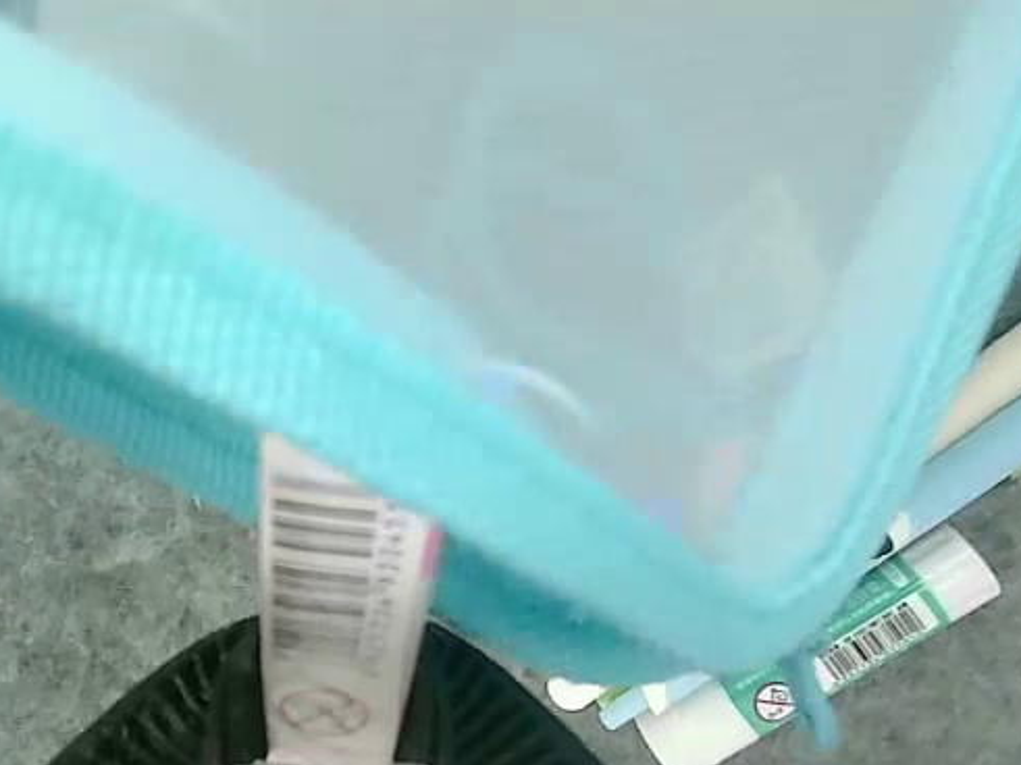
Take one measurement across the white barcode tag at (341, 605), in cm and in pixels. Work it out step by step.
Real size ≈ 1.9 cm
Edge pixels: (260, 604), (427, 608)
Size in pixels = √((427 − 260)² + (608 − 604)²) = 167 px
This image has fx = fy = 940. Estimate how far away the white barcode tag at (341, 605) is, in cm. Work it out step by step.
Depth = focal length × real size / size in pixels = 940 × 1.9 / 167 = 10.7 cm
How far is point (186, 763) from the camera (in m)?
0.101
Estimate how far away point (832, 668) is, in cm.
20.8
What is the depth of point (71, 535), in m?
0.212
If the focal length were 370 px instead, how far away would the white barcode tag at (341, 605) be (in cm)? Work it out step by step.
Depth = focal length × real size / size in pixels = 370 × 1.9 / 167 = 4.2 cm
